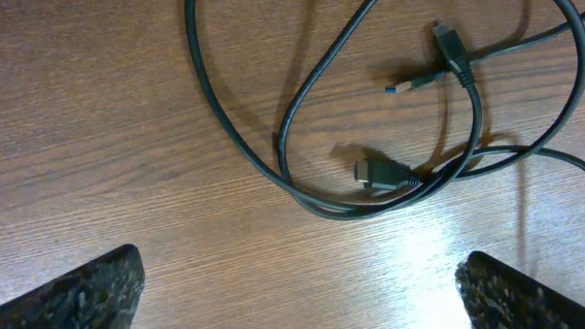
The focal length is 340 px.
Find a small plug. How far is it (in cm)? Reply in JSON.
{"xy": [385, 174], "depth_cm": 22.4}
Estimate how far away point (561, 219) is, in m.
0.28
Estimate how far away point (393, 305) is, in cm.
26.0
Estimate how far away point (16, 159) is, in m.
0.19
